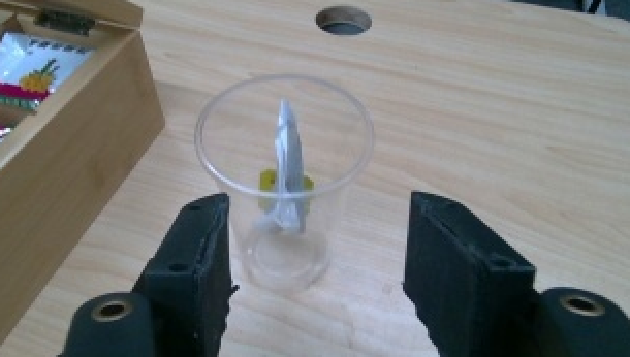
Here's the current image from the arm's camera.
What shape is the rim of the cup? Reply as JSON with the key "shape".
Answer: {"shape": "round"}
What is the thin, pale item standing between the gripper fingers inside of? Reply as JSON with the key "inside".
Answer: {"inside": "clear plastic cup"}
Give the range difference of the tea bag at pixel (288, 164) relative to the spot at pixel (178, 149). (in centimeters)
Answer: -11.4 cm, approximately.
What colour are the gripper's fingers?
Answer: The gripper's fingers are black.
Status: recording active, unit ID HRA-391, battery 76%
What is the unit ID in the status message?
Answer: The unit ID is HRA-391.
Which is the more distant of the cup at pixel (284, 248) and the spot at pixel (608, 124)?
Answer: The spot at pixel (608, 124) is further.
